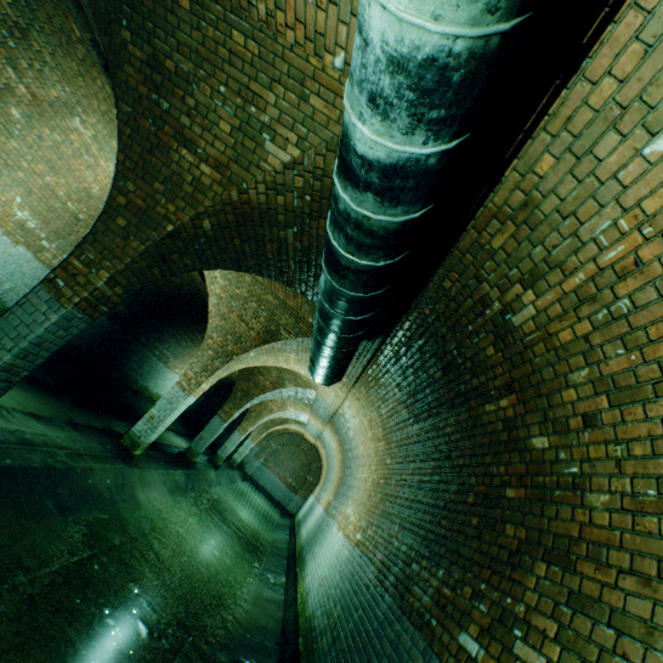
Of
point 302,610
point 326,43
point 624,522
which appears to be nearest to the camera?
point 624,522

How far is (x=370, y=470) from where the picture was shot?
30.3 ft

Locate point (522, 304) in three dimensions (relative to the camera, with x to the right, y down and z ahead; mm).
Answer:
(1446, -208, 3001)

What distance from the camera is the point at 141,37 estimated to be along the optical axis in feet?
12.1

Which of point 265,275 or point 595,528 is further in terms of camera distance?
point 265,275

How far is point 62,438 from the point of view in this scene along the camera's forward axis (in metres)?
6.50

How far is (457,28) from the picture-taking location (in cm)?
126

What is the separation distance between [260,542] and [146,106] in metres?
13.6

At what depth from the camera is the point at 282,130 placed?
339 centimetres

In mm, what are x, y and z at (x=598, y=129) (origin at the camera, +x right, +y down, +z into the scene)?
(1342, -1022, 2000)

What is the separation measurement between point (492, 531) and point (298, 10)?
424 centimetres

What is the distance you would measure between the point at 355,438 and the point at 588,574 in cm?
951

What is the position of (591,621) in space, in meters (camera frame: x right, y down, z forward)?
(1.32, 1.48, 2.05)

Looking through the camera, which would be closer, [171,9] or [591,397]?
[591,397]

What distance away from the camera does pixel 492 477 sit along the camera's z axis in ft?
11.8

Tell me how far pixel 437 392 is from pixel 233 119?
380 centimetres

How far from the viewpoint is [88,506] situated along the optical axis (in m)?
5.87

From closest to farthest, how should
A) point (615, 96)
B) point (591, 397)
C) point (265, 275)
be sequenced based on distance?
point (615, 96) < point (591, 397) < point (265, 275)

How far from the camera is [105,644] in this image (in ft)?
13.5

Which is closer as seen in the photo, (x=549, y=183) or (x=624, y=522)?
(x=624, y=522)

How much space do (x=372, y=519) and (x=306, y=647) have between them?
2230mm

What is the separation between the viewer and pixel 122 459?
26.2 feet

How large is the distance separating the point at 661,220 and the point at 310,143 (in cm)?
250
